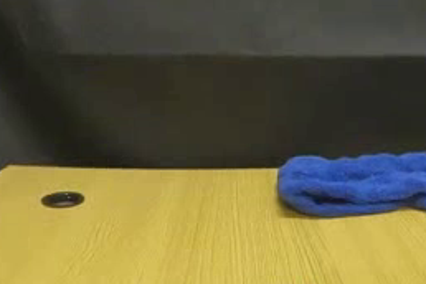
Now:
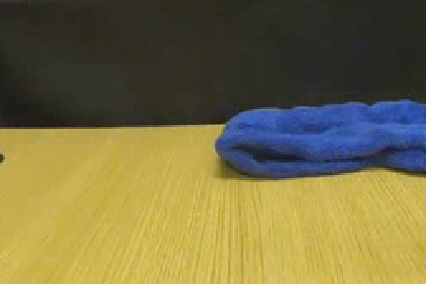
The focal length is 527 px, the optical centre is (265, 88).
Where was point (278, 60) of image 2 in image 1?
[318, 114]
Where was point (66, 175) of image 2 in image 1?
[150, 215]
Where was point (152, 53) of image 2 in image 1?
[208, 105]
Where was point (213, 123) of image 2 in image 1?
[264, 168]
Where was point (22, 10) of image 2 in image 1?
[87, 61]
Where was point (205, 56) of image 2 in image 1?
[255, 110]
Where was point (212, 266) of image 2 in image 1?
out of view
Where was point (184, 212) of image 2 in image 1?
[265, 247]
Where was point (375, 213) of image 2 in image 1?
[414, 246]
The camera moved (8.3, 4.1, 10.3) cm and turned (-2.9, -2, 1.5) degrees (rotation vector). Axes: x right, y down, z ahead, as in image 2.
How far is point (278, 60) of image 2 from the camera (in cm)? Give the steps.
Same point in image 1: (318, 114)
Lens distortion: small
Corrected for the turn = (318, 114) rotated by (2.9, 2, -1.5) degrees = (337, 86)
Parallax in x = 337 - 278 = 59 px
Pixels from centre = 337 - 265 = 72 px
Depth = (focal length * move right - pixels from centre * move ahead) / parallax = (527 * 8.3 - 72 * 10.3) / 59 = (4374.1 - 741.6) / 59 = 3632.5 / 59 = 61.6 cm
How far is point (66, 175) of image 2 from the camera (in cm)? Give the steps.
Same point in image 1: (150, 215)
Lens distortion: too large to triangulate
Estimated depth ≈ 46.5 cm
